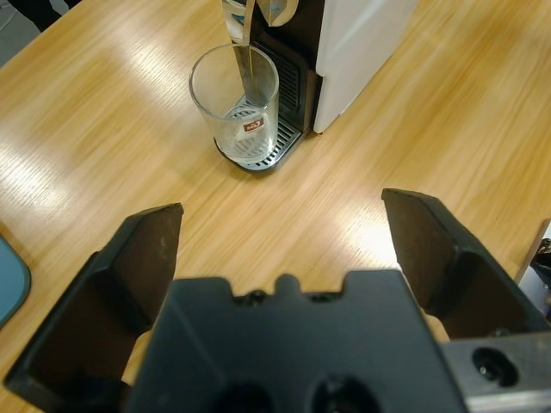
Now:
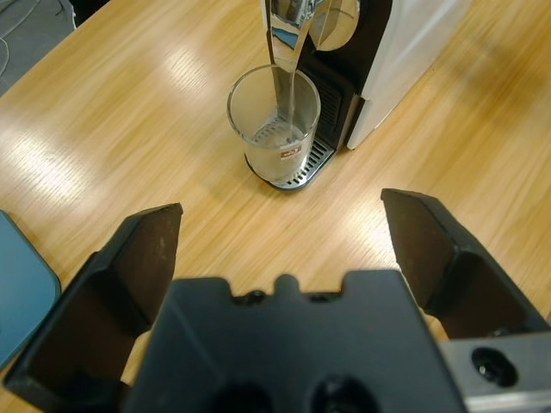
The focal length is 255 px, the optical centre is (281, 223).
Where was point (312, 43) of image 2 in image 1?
[263, 18]
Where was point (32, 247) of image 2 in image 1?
[2, 238]
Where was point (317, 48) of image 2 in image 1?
[269, 24]
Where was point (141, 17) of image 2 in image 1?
[113, 14]
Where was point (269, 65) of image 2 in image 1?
[228, 45]
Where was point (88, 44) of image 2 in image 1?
[61, 40]
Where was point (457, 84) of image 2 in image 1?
[417, 72]
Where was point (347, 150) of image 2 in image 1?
[314, 134]
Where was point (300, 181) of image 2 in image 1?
[268, 162]
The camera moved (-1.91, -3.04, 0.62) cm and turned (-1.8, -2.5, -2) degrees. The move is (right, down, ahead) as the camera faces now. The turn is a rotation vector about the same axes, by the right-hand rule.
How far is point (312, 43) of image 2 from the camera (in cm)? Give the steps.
Match in image 1: (263, 18)
Lens distortion: small
Corrected for the turn = (263, 18) rotated by (1.8, 2.5, 2) degrees = (281, 4)
Shift in y = 4 - 43 = -39 px
Pixels from centre = 4 - 223 = -219 px
Depth = (focal length * move down - pixels from centre * move ahead) / shift = (255 * (-3.04) - (-219) * 0.62) / (-39) = (-775.2 - (-135.78)) / (-39) = -639.42 / (-39) = 16.4 cm
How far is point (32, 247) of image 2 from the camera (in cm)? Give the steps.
Match in image 1: (2, 238)
Lens distortion: too large to triangulate
Depth ~ 28.8 cm
